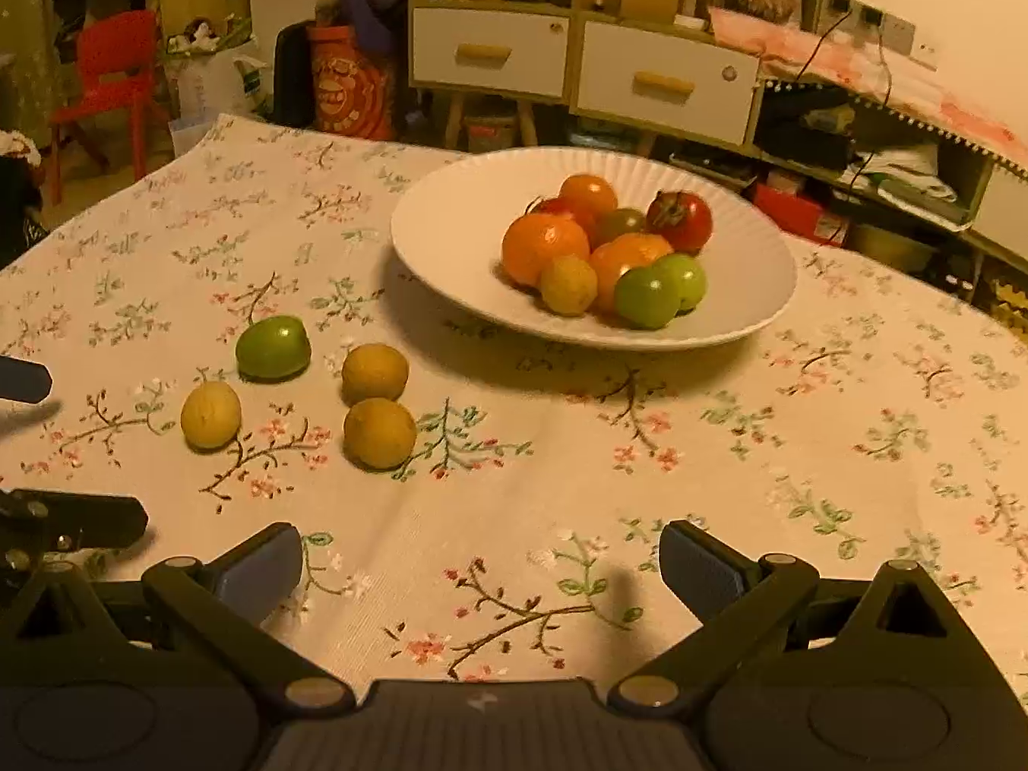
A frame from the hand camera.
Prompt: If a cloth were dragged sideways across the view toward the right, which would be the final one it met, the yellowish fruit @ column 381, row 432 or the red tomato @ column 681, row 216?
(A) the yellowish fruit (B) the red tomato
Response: (B)

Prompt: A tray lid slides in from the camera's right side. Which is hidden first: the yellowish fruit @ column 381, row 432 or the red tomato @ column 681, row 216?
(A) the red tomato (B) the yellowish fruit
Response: (A)

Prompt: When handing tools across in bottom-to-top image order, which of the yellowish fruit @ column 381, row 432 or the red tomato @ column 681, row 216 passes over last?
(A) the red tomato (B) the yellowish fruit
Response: (A)

